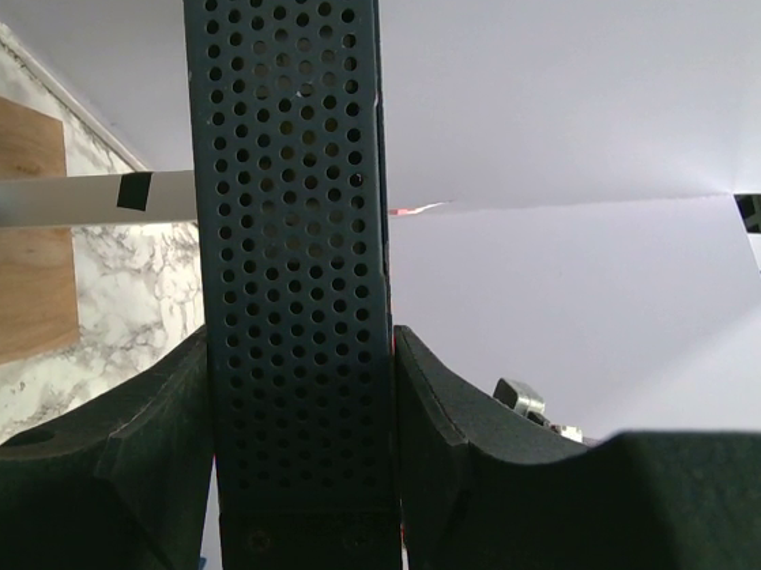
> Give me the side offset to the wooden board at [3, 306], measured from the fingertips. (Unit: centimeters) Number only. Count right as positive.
-25.8
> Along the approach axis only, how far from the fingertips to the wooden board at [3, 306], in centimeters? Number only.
17.1
